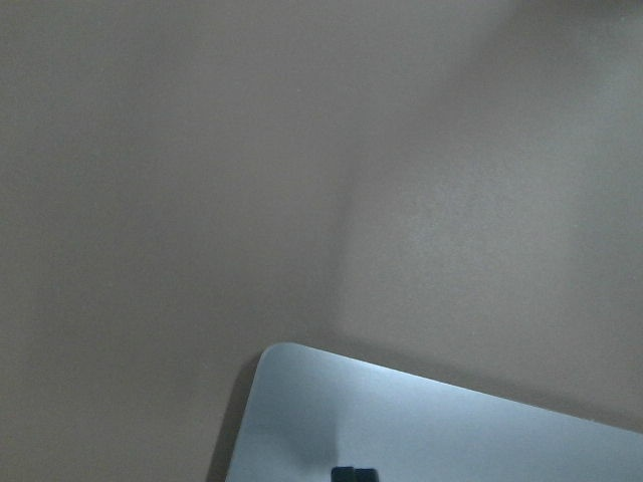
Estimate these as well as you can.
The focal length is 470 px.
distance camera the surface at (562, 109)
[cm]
26.5
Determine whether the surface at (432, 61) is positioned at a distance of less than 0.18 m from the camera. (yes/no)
No
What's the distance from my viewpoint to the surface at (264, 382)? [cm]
19.3
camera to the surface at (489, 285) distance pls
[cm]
23.1
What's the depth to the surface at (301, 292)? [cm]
21.2
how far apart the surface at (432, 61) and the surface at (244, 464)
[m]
0.220
